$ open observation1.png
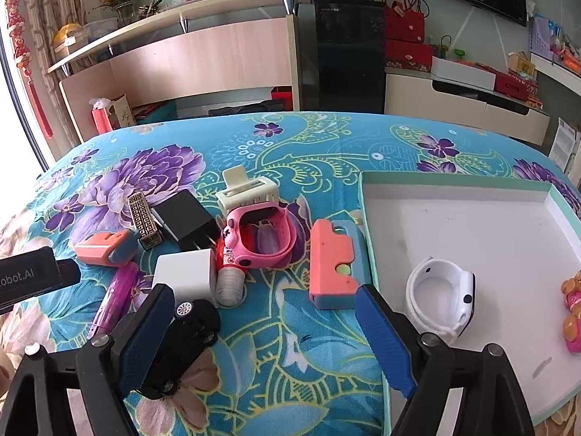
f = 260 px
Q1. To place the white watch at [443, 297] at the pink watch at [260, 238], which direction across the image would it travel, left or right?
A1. left

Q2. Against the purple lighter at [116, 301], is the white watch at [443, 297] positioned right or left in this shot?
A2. right

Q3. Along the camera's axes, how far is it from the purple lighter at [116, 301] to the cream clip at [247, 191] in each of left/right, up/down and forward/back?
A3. right by 9.9 cm, up by 8.7 cm, forward by 5.1 cm

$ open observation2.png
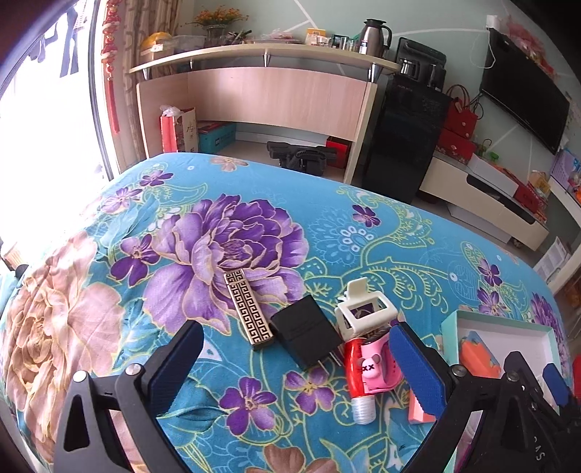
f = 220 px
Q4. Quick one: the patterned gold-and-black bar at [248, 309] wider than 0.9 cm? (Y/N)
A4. Y

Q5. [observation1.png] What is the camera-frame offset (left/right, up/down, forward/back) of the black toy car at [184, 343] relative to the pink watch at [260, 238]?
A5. left by 4.4 cm, down by 5.6 cm, back by 8.8 cm

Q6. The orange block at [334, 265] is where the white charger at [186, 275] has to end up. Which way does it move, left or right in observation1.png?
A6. right

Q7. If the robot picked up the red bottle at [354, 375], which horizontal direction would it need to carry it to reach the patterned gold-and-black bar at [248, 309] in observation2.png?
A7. left

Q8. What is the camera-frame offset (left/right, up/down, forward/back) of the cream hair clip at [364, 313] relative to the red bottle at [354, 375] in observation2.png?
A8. right by 1.6 cm, up by 4.4 cm, forward by 3.4 cm

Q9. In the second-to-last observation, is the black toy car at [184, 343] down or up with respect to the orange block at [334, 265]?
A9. down

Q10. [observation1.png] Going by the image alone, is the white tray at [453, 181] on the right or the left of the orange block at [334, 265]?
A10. right

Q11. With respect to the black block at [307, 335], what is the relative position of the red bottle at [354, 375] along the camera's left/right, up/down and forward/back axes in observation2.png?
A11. right by 3.8 cm, down by 3.4 cm, back by 1.0 cm

